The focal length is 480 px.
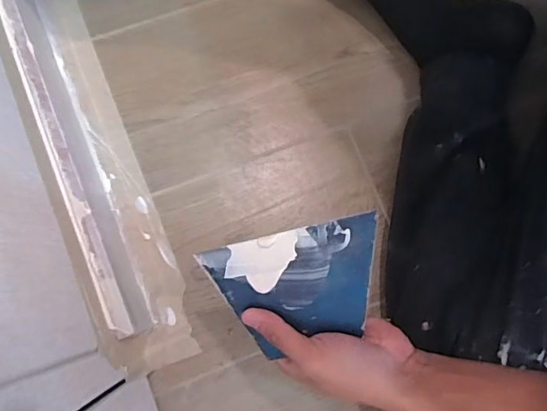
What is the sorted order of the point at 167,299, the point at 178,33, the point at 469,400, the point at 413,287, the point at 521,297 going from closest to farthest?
the point at 469,400, the point at 521,297, the point at 413,287, the point at 167,299, the point at 178,33

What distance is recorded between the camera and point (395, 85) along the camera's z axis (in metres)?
0.58

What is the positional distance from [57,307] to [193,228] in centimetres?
21.3

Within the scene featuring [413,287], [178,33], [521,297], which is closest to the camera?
[521,297]

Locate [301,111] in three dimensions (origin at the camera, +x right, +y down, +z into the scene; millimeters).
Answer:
(33, -111, 569)

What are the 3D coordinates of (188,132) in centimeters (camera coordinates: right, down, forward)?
(-9.8, -8.4, 55.7)

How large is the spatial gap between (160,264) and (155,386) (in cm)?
12.5

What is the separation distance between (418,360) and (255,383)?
0.20m

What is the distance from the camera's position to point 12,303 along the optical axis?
0.27 metres

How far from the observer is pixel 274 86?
1.873 ft

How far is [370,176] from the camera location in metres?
0.56

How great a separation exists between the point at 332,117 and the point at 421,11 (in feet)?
0.50

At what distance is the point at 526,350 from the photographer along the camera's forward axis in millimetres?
394

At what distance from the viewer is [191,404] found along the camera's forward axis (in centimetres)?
49.3

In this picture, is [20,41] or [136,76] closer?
[20,41]

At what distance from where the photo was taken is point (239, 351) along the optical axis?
50.9cm

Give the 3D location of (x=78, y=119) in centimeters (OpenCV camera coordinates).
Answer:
(-22.0, -9.7, 54.0)

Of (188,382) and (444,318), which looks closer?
(444,318)

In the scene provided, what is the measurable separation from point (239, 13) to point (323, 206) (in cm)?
26.0

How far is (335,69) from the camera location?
0.58 metres

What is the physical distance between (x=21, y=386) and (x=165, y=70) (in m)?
0.41

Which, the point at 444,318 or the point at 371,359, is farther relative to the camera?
the point at 444,318

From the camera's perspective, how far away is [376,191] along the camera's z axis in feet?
1.82
